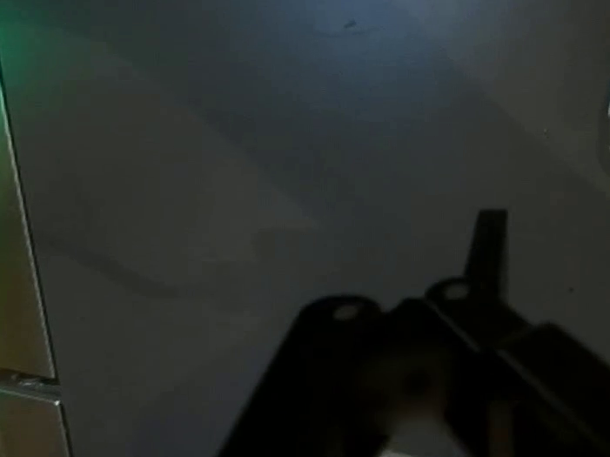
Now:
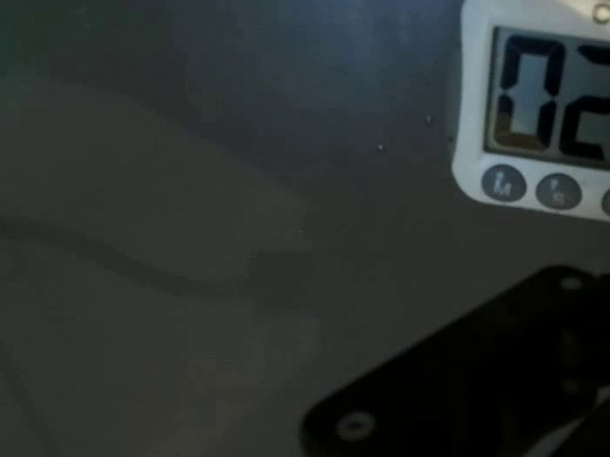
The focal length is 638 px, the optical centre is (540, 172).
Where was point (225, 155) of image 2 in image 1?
[433, 129]
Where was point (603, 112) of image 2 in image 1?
out of view
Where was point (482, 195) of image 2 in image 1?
out of view
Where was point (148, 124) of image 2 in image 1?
[381, 105]
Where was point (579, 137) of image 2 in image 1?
out of view
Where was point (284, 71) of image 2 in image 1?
[488, 74]
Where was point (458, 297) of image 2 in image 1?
[584, 239]
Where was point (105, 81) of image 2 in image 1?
[356, 73]
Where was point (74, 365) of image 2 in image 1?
[278, 281]
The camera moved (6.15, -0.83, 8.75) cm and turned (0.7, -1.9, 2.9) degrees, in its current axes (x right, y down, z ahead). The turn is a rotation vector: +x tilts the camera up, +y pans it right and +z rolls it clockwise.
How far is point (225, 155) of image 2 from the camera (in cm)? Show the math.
In image 1: (433, 129)
Lens distortion: small
Corrected for the turn = (433, 129) rotated by (-0.7, 1.9, -2.9) degrees = (453, 142)
Parallax in x = 453 − 225 = 228 px
Pixels from centre = 453 − 540 = -87 px
Depth = (focal length × move right − pixels from centre × move ahead) / parallax = (638 × 6.15 − (-87) × 8.75) / 228 = (3923.7 − (-761.25)) / 228 = 4684.95 / 228 = 20.5 cm
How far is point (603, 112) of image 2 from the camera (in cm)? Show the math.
In image 1: out of view, so can't triangulate
Depth by eye ≈ 16.2 cm
